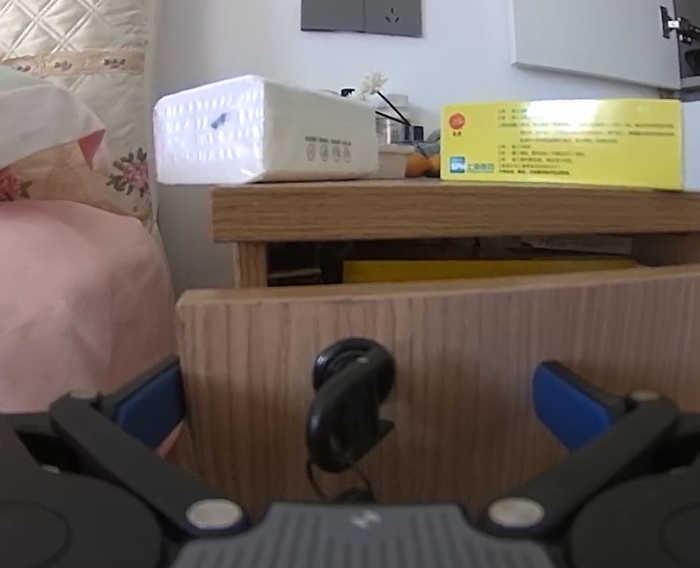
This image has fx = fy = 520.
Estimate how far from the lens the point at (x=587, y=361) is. The depth is 5.9 inches.
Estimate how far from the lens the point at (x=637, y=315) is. The depth is 5.9 inches.
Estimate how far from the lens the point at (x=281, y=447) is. The depth is 5.5 inches.
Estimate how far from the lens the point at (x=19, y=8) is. The depth is 16.7 inches.
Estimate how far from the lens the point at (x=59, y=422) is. The depth is 3.2 inches.
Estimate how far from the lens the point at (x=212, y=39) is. The depth is 23.8 inches.
